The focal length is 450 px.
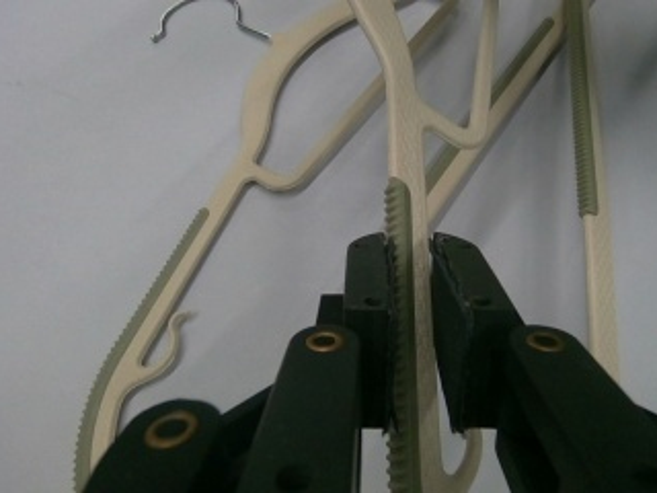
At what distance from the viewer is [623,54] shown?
0.669 feet

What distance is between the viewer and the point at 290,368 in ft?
0.211

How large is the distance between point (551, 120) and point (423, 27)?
3.38 inches

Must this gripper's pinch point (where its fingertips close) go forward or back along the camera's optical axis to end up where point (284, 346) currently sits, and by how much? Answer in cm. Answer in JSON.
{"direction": "forward", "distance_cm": 5.0}

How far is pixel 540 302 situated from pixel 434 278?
3.31 inches

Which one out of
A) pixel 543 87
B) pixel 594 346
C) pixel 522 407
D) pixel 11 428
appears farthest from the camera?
pixel 543 87

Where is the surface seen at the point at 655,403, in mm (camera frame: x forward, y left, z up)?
(131, -103, -49)

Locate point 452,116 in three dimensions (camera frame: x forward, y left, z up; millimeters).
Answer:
(202, -58, 60)

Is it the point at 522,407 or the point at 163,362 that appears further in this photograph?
the point at 163,362

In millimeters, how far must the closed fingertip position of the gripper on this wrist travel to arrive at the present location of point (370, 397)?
41

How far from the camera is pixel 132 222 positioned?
0.201m

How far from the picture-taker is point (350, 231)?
18.2cm

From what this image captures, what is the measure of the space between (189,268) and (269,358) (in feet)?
0.165

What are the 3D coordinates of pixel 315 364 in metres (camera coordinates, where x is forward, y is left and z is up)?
(0.065, 0.002, -0.017)

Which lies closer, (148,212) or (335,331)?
(335,331)

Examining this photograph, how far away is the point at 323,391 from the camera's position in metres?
0.060

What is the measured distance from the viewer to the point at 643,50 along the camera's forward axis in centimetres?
20.3

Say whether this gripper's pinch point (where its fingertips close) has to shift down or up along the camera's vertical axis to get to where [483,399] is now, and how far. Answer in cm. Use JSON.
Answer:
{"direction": "down", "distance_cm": 1.9}

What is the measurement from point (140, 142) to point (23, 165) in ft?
0.193

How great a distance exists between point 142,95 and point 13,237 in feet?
0.304

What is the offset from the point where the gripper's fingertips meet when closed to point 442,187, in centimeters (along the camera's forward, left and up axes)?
(7.0, -2.9, 3.2)

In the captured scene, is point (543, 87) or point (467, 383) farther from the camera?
point (543, 87)

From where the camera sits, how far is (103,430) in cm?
15.8

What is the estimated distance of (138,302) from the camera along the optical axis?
0.593 ft

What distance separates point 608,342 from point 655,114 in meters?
0.112

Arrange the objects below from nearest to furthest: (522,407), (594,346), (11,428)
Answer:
1. (522,407)
2. (594,346)
3. (11,428)

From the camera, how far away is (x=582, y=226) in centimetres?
16.5
